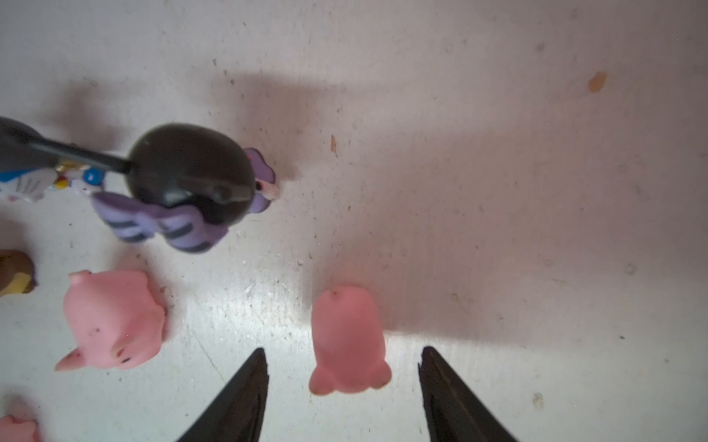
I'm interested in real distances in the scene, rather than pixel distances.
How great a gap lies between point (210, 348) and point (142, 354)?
0.030 m

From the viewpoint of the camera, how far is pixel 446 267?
118 millimetres

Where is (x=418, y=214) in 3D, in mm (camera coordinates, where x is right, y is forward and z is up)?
(36, 116, 2)

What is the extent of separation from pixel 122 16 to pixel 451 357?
0.217 meters

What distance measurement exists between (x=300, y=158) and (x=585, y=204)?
12.9 centimetres

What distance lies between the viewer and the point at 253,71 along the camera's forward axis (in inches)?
4.40

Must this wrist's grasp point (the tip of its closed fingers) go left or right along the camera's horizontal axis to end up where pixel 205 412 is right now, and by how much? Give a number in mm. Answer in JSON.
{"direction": "left", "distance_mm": 37}

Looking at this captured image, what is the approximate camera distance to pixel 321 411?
13.5 cm

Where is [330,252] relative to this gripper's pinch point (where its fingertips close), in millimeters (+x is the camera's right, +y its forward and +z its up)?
(-6, 27, 36)

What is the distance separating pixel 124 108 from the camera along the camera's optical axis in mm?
118

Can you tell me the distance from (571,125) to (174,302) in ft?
0.674

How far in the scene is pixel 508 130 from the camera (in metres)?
0.108

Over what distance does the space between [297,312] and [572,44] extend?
164 millimetres

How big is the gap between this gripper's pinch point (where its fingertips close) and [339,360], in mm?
8

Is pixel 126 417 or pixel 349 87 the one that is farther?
pixel 126 417

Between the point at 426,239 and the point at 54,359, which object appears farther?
the point at 54,359

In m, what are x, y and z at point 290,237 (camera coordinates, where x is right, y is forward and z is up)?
(-0.025, 0.123, -0.008)

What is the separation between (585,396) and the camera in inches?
4.76

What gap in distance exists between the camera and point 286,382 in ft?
0.442

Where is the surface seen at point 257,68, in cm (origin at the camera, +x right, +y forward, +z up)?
(-3.8, 11.1, 6.4)

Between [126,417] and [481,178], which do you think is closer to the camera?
[481,178]

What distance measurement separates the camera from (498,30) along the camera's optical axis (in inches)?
4.07

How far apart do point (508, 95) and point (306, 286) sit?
12.2 centimetres

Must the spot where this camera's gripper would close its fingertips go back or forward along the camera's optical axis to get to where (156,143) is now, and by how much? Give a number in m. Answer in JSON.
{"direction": "back", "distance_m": 0.024}

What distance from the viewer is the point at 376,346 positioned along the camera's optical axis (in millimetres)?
106
